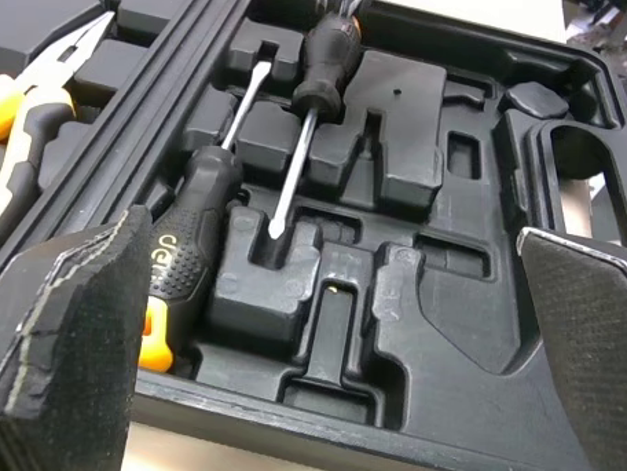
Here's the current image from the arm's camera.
Prompt: Is the black-and-yellow-handled screwdriver at column 182, row 238 farther from the camera than the point at column 466, row 299, or is it the other way around?
Response: point at column 466, row 299

Prompt: Is the point at column 244, row 265 farther from the camera than the point at column 601, row 448, or is it the other way around?
Response: point at column 244, row 265

Prompt: Is the point at column 127, row 412 farther from the camera than the point at column 110, row 77, or is it the other way around?
Response: point at column 110, row 77

Prompt: Is the point at column 0, row 142 more distant from the camera than 4 inches?
Response: Yes

Prompt: How far do you reckon the point at column 127, row 412 is from the black-and-yellow-handled screwdriver at column 182, row 238 in inches?
Response: 3.2

Prompt: Could you tell me how far apart the point at column 466, row 299 and the point at column 601, row 448 really are in inches?
Response: 4.4

Prompt: Kindly provide the distance between the point at column 99, row 172 and the point at column 110, row 77. Give it in inches.
Response: 2.1

